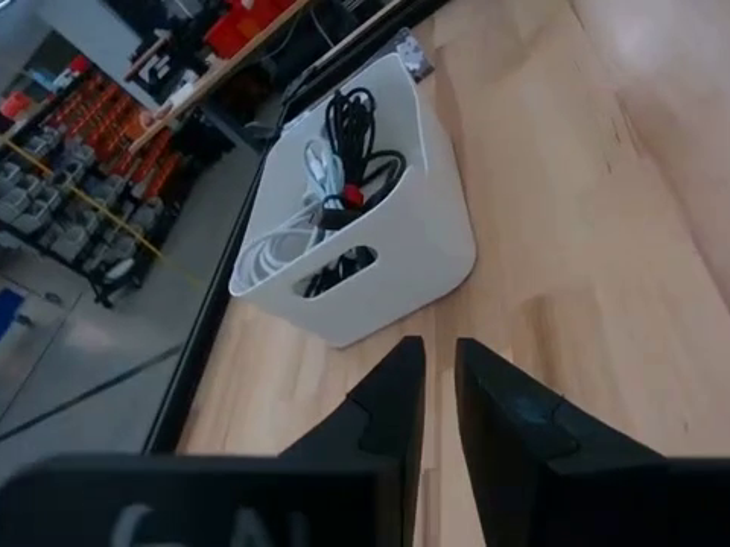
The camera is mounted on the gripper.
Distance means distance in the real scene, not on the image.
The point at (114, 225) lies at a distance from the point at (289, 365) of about 122 inches.
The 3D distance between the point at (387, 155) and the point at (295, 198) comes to 3 inches.
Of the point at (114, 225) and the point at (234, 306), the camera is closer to the point at (234, 306).
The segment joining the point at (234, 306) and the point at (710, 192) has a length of 15 inches.
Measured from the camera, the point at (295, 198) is 15 inches away.
